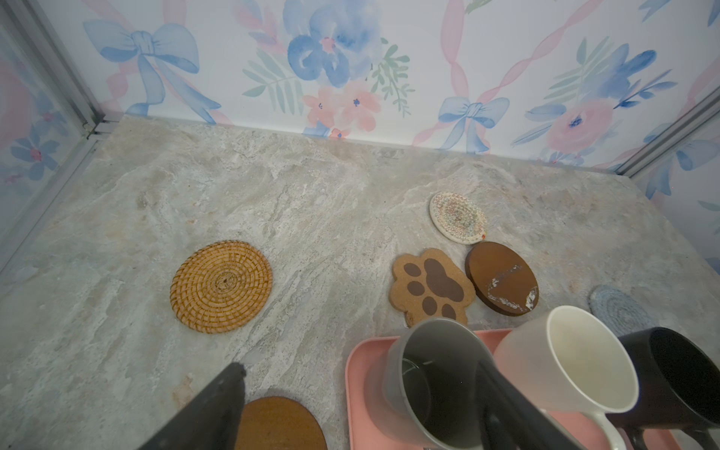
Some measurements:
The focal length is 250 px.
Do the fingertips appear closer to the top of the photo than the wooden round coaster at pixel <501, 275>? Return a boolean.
false
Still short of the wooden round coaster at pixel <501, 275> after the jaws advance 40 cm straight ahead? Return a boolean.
false
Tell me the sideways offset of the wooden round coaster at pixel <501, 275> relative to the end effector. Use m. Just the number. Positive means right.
0.210
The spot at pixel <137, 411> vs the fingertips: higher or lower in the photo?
lower
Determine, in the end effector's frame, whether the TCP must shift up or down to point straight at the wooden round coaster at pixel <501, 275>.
down
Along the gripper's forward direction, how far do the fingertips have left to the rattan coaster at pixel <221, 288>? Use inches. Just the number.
6.5
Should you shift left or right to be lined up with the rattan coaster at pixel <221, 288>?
left
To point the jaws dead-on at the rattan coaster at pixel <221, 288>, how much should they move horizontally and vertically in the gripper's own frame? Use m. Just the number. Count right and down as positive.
-0.151, 0.097
